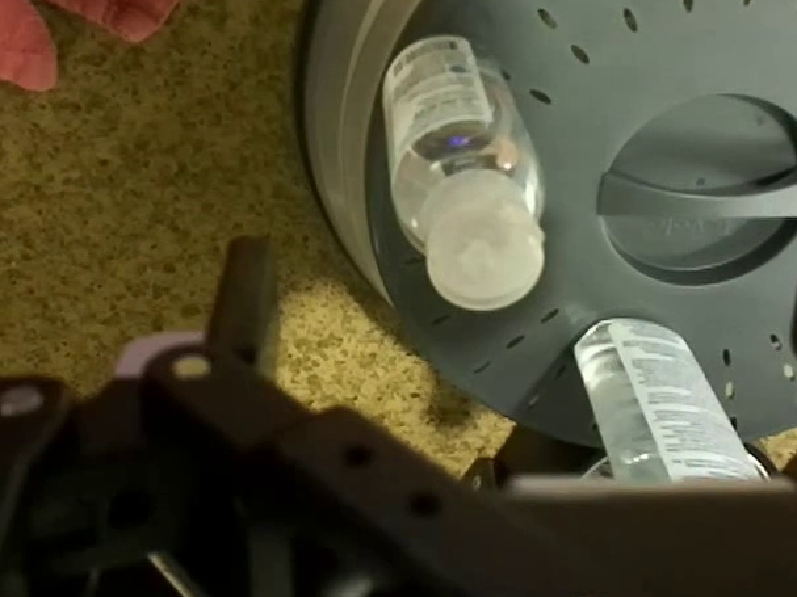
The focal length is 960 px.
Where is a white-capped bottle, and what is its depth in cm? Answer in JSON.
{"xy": [460, 150], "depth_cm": 21.3}
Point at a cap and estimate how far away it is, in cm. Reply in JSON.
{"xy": [483, 238], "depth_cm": 19.5}
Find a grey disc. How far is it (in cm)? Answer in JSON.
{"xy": [746, 5], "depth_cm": 27.0}
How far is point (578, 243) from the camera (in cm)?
30.3
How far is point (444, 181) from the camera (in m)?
0.206
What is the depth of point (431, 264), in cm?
19.7
